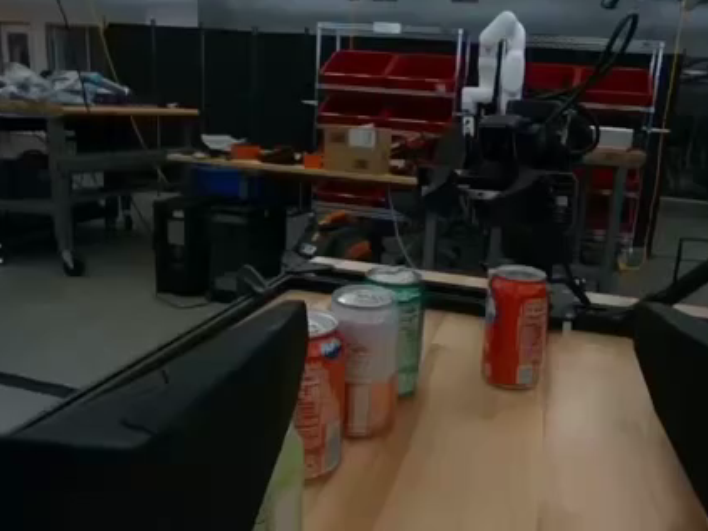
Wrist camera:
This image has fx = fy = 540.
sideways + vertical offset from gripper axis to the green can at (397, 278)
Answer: left 4.2cm; down 16.4cm
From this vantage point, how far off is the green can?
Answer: 52.5cm
